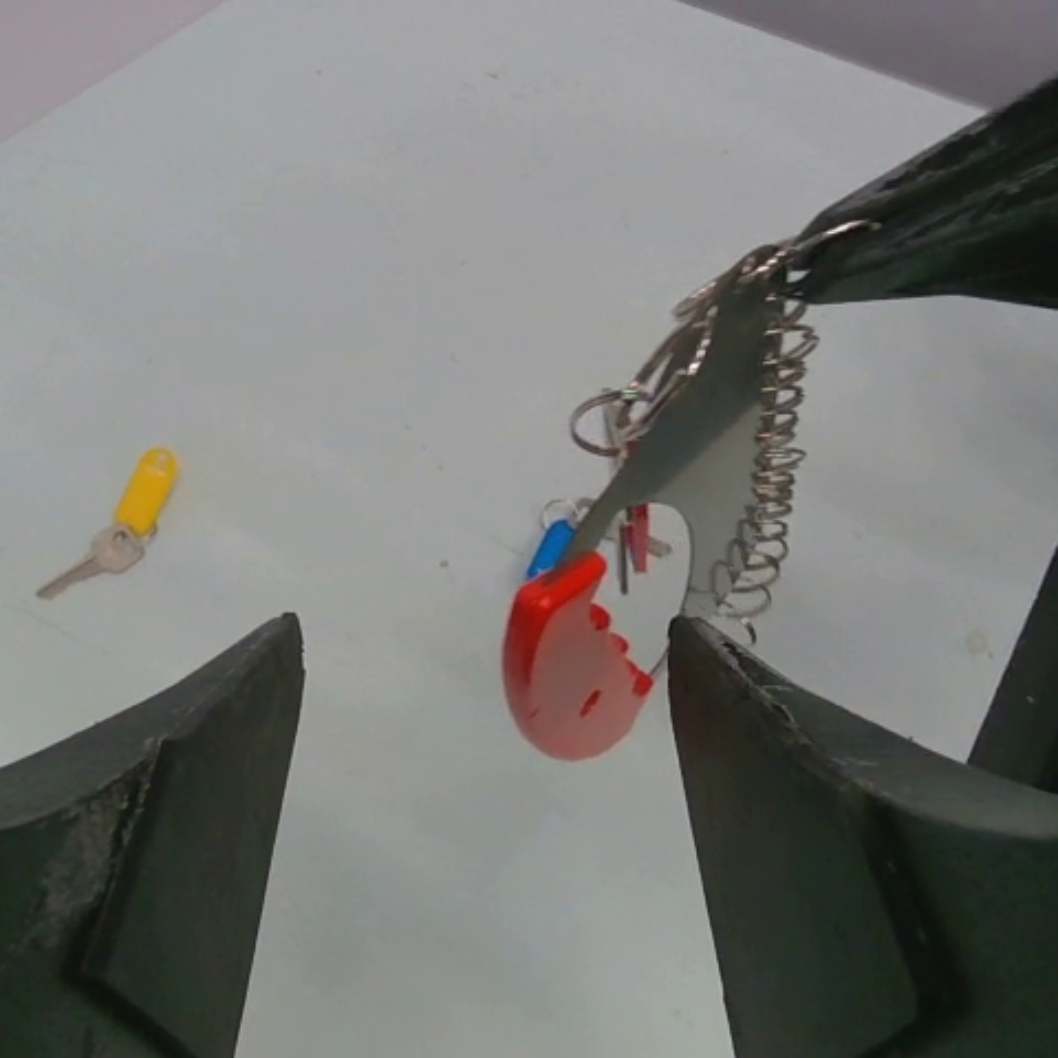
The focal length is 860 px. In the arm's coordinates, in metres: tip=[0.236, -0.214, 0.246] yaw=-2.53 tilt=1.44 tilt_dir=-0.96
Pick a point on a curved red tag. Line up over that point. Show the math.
Curved red tag: pixel (569, 662)
Going straight down, the gripper lands at: (493, 888)
Gap right in the image ≈ 0.017 m
Gap up in the image ≈ -0.001 m
Image right, in the arm's axes = (cos(yaw), sin(yaw)) = (cos(-2.53), sin(-2.53)) = (-0.819, -0.574)
Image up, in the arm's axes = (-sin(yaw), cos(yaw)) = (0.574, -0.819)
Move = gap right × image right + gap up × image up = 0.017 × (-0.819, -0.574) + (-0.001) × (0.574, -0.819) = (-0.014, -0.009) m
Target = tip + move = (0.236, -0.214) + (-0.014, -0.009) = (0.222, -0.223) m
Length of the move = √((-0.014)² + (-0.009)²) = 0.017 m
Lined up already (within 0.02 m)? 0.017 < 0.02, so yes
